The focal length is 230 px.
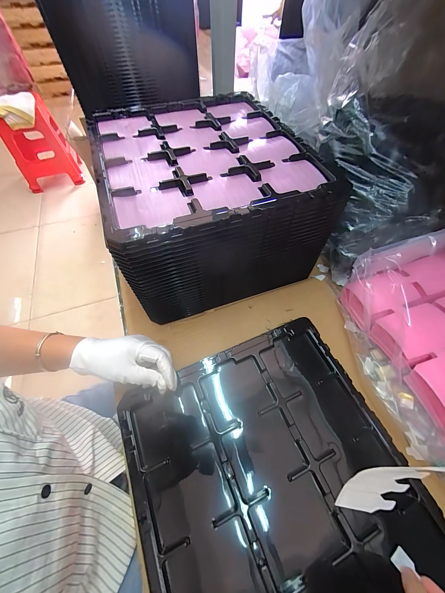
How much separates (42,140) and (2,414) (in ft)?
7.245

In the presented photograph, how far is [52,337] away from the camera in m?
0.344

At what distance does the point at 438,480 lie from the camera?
308 mm

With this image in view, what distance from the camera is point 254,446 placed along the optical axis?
1.680 ft

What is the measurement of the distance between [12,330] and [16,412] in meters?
0.157

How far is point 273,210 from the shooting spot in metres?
0.295

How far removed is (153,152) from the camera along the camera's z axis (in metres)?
0.366

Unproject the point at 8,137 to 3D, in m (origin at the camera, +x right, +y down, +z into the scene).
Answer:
(-1.392, -1.032, 1.475)

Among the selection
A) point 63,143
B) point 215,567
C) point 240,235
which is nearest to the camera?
point 240,235

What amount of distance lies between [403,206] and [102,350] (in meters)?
0.526

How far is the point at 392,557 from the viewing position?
10.38 inches

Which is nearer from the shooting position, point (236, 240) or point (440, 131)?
point (236, 240)

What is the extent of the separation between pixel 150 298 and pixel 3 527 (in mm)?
261

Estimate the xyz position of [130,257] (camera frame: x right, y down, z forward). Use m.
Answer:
(-0.109, -0.046, 0.269)

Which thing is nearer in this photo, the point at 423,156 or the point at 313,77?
the point at 423,156

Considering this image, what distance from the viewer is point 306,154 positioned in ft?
1.208

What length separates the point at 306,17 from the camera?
53.2cm

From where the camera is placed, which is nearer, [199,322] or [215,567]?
[199,322]

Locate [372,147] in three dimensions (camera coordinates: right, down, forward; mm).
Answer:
(247, -245, 374)

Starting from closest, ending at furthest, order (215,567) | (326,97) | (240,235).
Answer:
(240,235) → (326,97) → (215,567)

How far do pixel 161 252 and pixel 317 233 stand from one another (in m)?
0.258

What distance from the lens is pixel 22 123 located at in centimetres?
141.4

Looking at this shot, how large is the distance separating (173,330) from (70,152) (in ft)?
6.471
